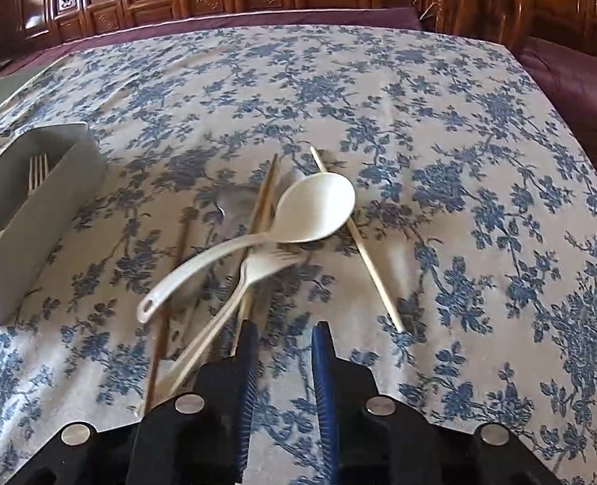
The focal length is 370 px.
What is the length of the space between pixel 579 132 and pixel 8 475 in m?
1.047

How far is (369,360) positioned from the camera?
0.205 metres

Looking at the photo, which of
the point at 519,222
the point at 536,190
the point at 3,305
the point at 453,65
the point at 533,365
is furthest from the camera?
the point at 453,65

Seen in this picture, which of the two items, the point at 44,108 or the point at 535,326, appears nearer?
the point at 535,326

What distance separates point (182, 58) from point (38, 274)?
43.9cm

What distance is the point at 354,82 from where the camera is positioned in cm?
43.6

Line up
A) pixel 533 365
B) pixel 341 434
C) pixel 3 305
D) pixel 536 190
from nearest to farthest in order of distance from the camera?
pixel 341 434
pixel 533 365
pixel 3 305
pixel 536 190

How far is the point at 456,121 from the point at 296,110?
0.580 feet

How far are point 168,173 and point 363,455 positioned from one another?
0.314m

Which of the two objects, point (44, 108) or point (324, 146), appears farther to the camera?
point (44, 108)

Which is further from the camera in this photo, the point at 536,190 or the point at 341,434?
the point at 536,190

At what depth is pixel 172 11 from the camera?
1.180m

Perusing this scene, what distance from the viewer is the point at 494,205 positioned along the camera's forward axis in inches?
11.08

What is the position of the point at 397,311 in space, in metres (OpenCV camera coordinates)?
(0.060, 0.042, 0.220)

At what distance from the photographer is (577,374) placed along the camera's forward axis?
0.180m

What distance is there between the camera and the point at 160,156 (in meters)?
0.352

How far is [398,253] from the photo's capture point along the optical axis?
0.836 feet

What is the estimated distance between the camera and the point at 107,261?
0.868 feet

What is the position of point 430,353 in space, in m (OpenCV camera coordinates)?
(0.079, 0.065, 0.204)

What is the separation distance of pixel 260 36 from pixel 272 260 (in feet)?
1.680

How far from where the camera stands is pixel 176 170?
330mm

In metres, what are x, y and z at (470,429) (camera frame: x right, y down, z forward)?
(0.096, 0.102, 0.171)

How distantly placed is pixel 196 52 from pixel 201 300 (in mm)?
484
